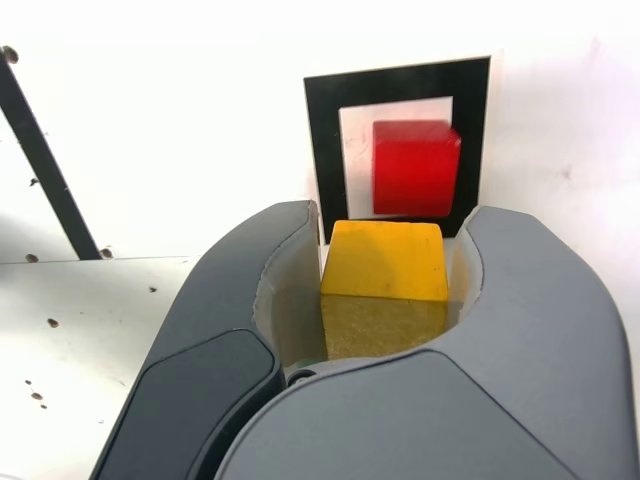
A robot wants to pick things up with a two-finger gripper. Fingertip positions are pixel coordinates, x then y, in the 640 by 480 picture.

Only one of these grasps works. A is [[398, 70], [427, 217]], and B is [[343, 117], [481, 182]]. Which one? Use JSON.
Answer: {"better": "B", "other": "blocked"}

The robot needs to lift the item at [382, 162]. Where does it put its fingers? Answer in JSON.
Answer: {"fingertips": [[354, 161], [465, 161]]}

